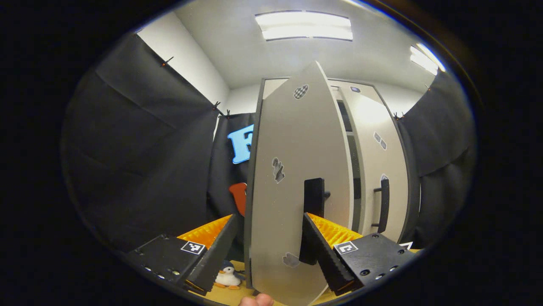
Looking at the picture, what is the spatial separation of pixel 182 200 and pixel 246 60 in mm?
1955

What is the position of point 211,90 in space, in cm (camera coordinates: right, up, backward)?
(-79.4, 96.7, -150.0)

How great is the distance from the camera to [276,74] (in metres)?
1.71

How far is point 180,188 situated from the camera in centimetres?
63.0

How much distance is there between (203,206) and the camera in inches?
30.35

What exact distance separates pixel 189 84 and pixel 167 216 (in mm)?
973

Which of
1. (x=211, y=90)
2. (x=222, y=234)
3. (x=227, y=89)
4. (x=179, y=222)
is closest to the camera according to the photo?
(x=222, y=234)

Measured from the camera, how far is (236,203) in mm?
804

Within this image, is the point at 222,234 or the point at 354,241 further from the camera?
the point at 222,234

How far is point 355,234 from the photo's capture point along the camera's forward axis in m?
0.08

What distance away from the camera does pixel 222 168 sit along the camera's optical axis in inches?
34.84

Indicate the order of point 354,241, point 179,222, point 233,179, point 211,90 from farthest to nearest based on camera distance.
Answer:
point 211,90, point 233,179, point 179,222, point 354,241

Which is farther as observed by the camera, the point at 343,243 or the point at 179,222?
the point at 179,222

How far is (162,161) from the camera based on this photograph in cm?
54.5

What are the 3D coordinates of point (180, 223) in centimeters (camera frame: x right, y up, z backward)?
(-51.4, -44.5, -54.7)

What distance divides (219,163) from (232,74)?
168.8 centimetres

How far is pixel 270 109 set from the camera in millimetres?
400

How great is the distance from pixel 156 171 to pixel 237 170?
519mm

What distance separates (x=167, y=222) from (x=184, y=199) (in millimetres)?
207

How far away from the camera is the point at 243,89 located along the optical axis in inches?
75.23

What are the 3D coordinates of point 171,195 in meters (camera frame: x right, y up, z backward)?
(-0.536, -0.251, -0.556)

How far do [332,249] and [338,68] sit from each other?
7.234ft

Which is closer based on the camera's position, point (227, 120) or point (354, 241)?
point (354, 241)
